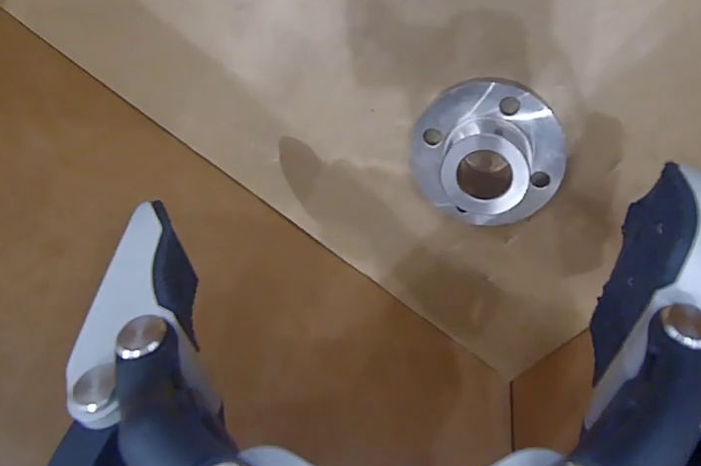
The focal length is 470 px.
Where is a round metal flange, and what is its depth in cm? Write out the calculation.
Pixel: (487, 145)
Edges: (435, 100), (542, 207)
Size in the image = sqrt((542 - 435)^2 + (207 - 100)^2) = 151 px
Actual size ≈ 5.6 cm
Distance from the camera = focal length * actual size / size in the image = 470 * 5.6 / 151 = 17.4 cm
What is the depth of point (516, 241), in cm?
19.3
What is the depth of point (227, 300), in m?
0.17
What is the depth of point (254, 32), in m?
0.17
